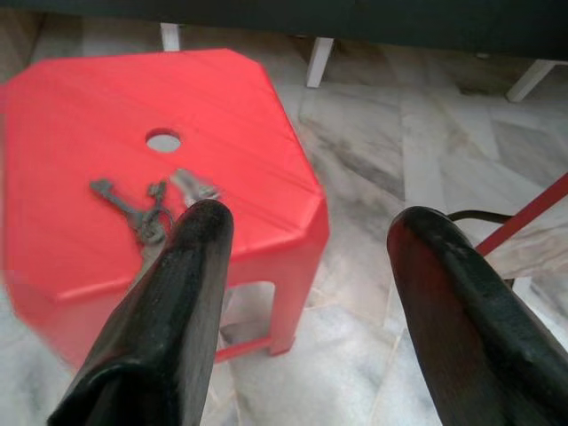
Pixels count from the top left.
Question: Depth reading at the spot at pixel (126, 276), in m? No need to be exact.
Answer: Maybe 0.27 m.

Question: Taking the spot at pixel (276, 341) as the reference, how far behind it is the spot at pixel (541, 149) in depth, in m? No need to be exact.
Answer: The gap is 0.57 m.

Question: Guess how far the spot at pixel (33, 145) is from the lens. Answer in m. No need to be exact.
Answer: Around 0.31 m.

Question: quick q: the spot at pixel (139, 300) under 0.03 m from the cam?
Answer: Nope

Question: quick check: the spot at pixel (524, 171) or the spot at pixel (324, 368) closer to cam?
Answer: That's the spot at pixel (324, 368).

